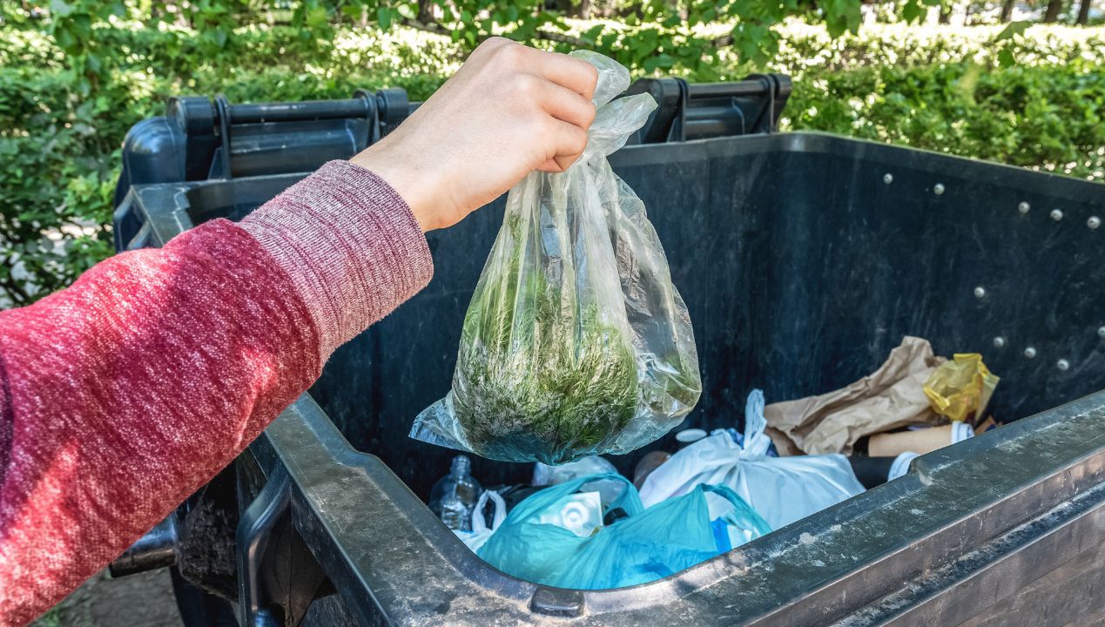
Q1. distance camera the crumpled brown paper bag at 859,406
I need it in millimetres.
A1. 1659 mm

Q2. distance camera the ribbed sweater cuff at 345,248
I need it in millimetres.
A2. 733 mm

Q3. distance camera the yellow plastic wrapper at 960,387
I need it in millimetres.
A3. 1531 mm

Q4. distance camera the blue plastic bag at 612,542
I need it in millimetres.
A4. 1020 mm

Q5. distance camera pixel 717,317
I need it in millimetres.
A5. 1762 mm

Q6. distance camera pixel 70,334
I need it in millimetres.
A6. 672 mm

